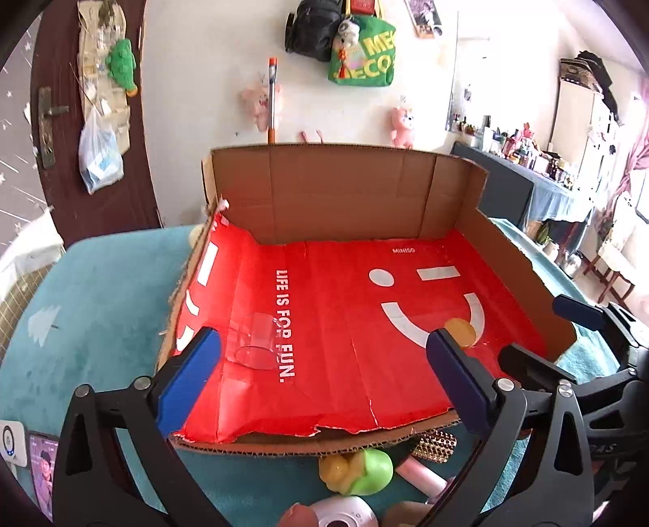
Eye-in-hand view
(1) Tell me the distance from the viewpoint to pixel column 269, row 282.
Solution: roughly 11.1 in
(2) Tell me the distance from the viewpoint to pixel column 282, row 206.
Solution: roughly 12.2 in
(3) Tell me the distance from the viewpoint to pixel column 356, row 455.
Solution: roughly 4.6 in
